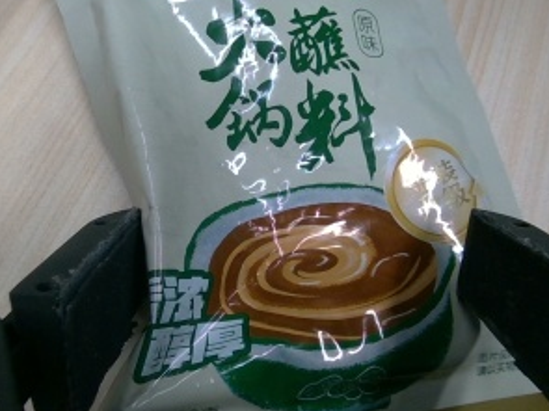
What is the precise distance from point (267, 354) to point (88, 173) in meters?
0.069

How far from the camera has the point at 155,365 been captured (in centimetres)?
7.3

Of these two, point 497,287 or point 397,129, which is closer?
point 497,287

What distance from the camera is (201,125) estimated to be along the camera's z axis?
104mm

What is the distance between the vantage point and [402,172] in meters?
0.107

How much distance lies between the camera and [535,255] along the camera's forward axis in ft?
0.234

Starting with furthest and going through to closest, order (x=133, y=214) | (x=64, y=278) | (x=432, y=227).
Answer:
(x=432, y=227), (x=133, y=214), (x=64, y=278)

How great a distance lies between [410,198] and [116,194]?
7.8 centimetres

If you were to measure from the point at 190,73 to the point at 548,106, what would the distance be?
11.6 centimetres

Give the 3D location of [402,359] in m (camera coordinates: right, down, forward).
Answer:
(0.029, 0.035, 0.091)

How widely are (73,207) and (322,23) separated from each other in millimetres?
87

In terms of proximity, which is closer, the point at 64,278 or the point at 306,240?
the point at 64,278

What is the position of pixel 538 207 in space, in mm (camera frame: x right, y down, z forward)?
(79, 1, 122)

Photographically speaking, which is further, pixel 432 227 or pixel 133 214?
pixel 432 227

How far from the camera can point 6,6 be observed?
0.124 meters

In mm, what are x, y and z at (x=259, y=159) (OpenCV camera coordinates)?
(-4, -12, 105)

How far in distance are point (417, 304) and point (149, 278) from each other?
6.2 centimetres

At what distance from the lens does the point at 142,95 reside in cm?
9.8

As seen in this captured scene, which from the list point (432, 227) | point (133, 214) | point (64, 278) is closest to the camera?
point (64, 278)

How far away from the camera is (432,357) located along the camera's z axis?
9.3 centimetres

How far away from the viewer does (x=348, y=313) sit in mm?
92

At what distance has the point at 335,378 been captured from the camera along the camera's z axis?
0.086 m

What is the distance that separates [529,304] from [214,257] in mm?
62
